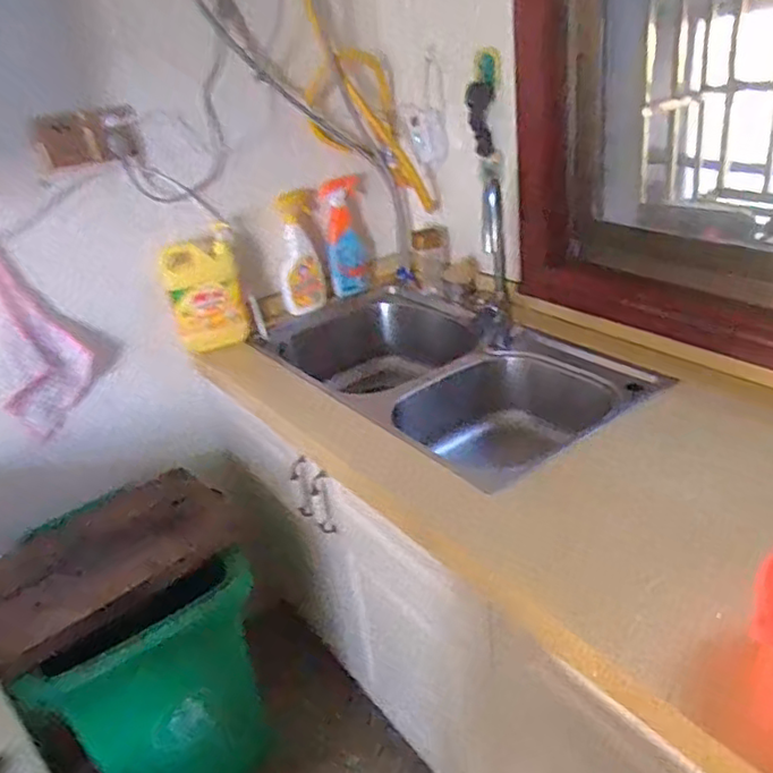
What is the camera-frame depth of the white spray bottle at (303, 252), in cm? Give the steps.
Edges: (287, 191), (307, 313)
Real size parallel to the image plane: about 28.2 cm
Apparent size = sqrt((307 - 287)^2 + (313 - 191)^2) = 124 px
Focal length: about 670 px
Depth = focal length * real size / apparent size = 670 * 28.2 / 124 = 152.4 cm
